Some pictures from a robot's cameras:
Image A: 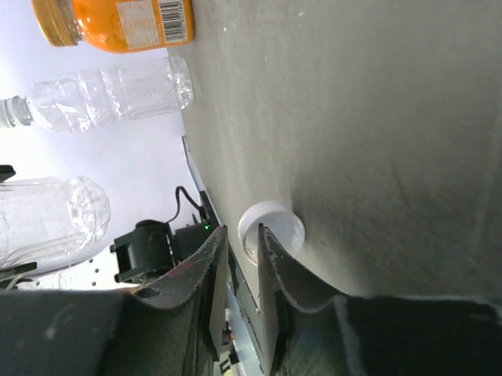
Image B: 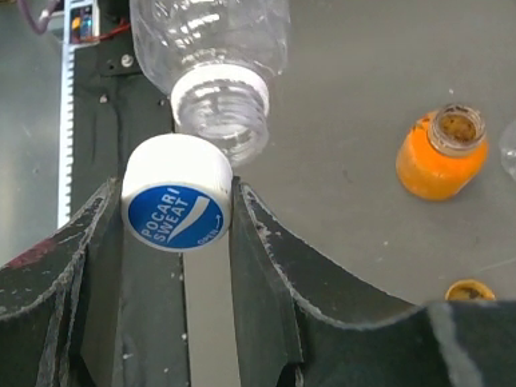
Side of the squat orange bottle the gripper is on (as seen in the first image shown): right
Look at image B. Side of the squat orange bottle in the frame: right.
